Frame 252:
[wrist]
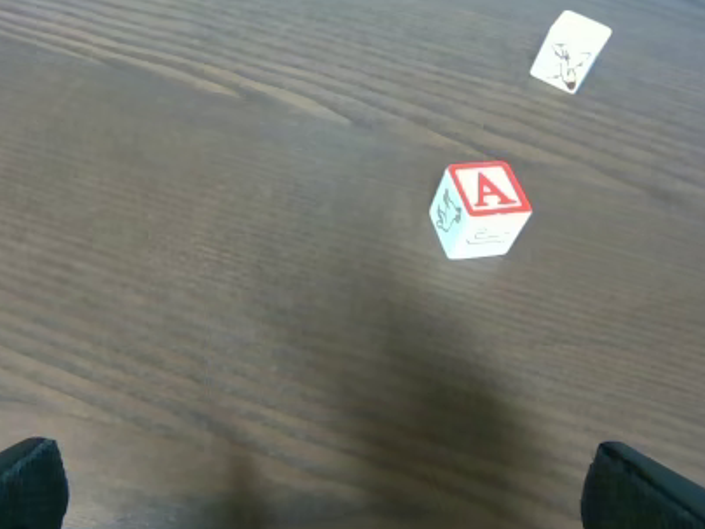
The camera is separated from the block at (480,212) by 23.4 cm.
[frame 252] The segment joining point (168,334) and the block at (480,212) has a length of 13.3 cm.
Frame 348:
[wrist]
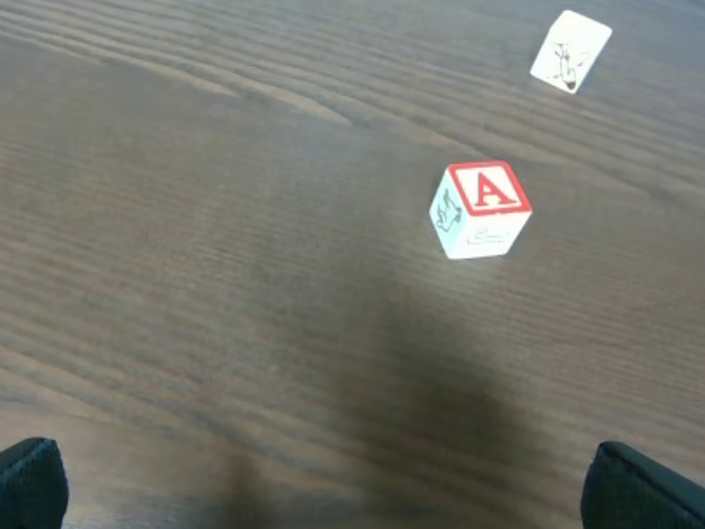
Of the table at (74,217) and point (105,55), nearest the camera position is the table at (74,217).
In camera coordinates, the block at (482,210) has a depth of 23.5 cm.
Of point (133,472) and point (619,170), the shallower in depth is point (133,472).
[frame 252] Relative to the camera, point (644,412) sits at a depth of 22.8 cm.
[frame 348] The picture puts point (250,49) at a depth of 32.0 cm.
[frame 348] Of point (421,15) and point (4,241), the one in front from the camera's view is point (4,241).
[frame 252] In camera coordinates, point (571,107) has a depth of 33.6 cm.
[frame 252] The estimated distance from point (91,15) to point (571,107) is 28.2 cm.
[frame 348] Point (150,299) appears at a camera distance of 22.0 cm.
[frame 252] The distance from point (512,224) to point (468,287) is 3.2 cm.
